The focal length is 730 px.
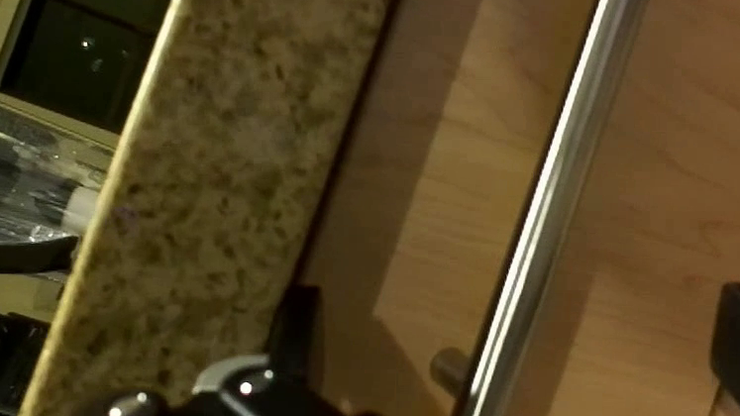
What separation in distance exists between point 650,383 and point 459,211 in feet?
0.237

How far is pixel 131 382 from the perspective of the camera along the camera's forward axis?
0.457ft

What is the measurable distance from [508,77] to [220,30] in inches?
3.13

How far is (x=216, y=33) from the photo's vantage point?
0.143 m

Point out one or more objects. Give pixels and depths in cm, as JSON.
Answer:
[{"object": "long metal bar handle", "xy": [564, 166], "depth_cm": 16.0}]

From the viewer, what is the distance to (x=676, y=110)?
19.8 cm

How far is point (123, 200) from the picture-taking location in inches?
5.47

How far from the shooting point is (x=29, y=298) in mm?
3855

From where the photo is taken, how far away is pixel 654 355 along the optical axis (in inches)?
7.70

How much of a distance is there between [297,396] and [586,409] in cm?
11.0

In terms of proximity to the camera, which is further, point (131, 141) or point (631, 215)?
point (631, 215)

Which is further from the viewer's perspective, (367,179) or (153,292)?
(367,179)

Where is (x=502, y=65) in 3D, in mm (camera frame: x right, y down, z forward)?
(34, -37, 189)

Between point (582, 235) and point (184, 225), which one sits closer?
point (184, 225)

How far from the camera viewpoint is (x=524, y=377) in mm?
189

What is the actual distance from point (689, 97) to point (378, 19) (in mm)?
99

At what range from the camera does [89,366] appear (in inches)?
5.41

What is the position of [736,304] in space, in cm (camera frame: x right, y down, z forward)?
(7.6, 2.0, 14.9)
